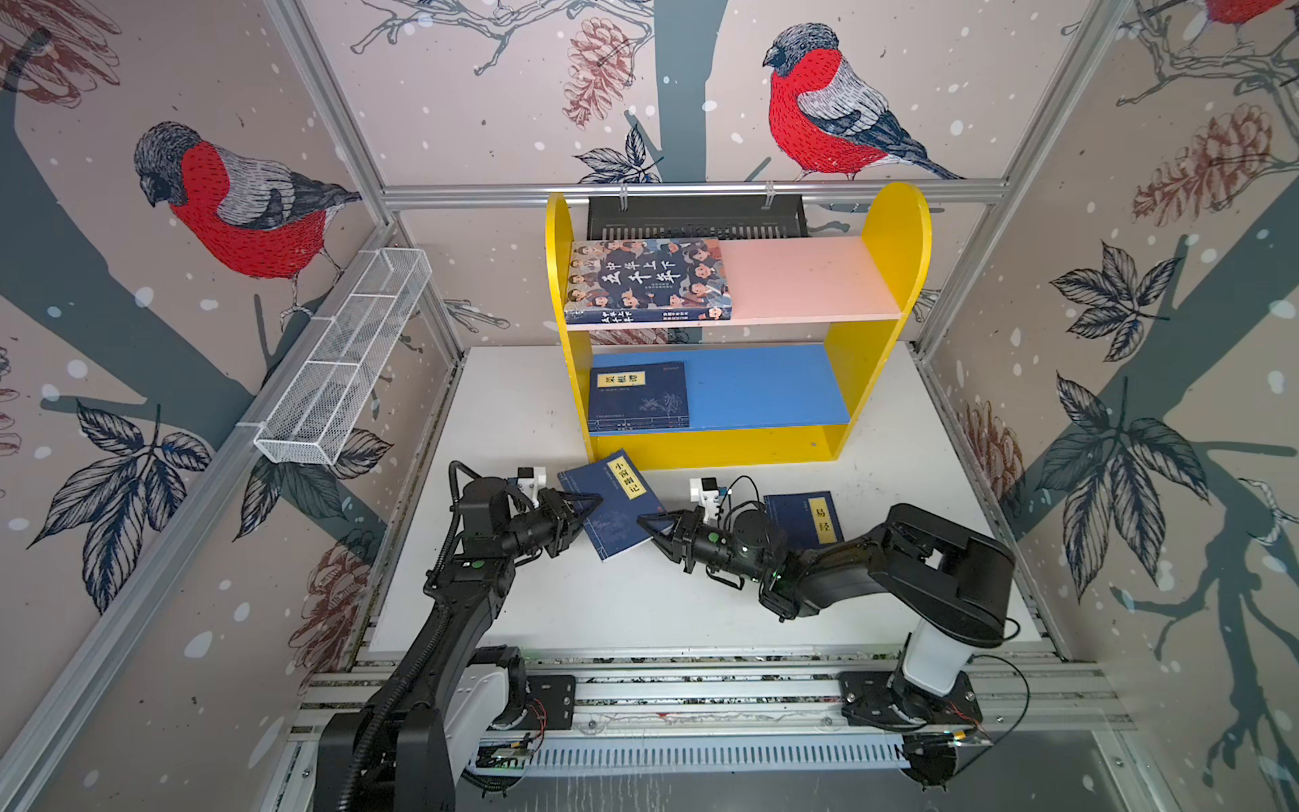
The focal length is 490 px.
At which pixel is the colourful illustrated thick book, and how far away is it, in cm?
(612, 280), 72.3 cm
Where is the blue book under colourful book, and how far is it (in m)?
(630, 397), 0.928 m
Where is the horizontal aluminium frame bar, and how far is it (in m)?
(938, 189), 0.937 m
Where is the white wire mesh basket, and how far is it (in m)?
(308, 421), 0.706 m
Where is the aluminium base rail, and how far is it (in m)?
(640, 716), 0.735 m
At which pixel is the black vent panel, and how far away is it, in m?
(643, 218), 0.955 m
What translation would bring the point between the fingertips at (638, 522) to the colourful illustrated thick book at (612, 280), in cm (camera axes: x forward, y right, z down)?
-5.8, -3.5, -37.0
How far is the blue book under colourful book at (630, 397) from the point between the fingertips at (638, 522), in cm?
24.6
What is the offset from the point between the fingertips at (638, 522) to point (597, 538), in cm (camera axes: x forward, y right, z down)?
-2.8, -6.2, 1.8
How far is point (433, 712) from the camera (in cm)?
42.0
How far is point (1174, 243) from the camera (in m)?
0.629
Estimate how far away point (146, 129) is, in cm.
55.2
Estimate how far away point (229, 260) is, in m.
0.648
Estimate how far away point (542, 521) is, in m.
0.728
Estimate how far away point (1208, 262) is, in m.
0.589
